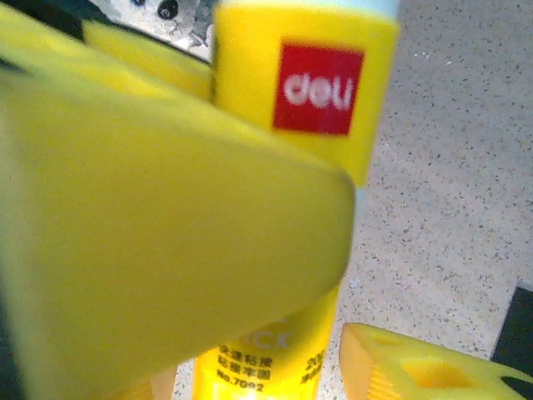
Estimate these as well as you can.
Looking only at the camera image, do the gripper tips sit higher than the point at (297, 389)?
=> Yes.
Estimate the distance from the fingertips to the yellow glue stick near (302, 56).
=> The gap is 2.9 inches.
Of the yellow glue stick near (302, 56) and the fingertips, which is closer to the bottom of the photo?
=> The fingertips are closer to the bottom edge than the yellow glue stick near (302, 56).
